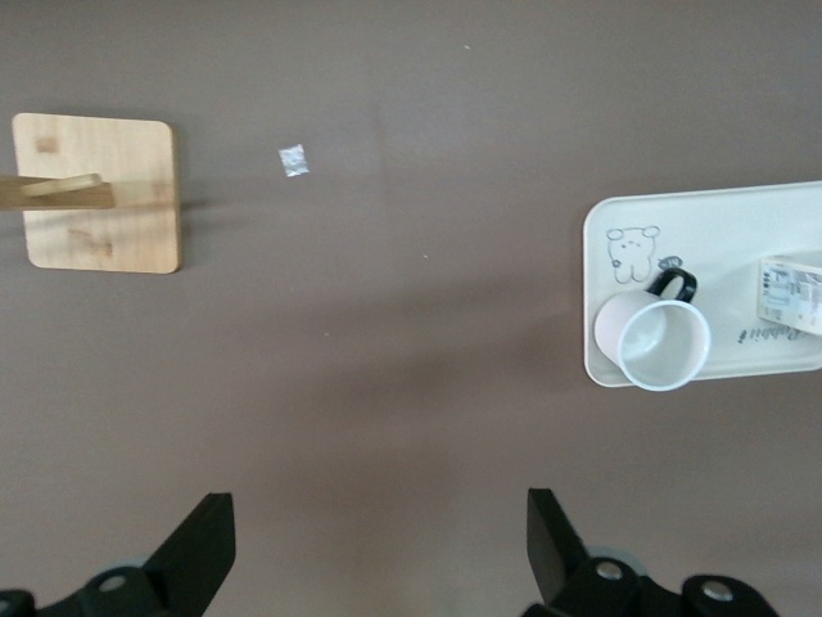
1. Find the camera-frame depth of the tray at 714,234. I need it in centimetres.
roughly 55.8 cm
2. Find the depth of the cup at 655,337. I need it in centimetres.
roughly 58.5 cm
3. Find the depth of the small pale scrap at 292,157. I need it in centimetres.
roughly 53.5 cm
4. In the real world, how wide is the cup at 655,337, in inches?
roughly 4.1 in
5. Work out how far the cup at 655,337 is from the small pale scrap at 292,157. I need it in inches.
roughly 18.2 in
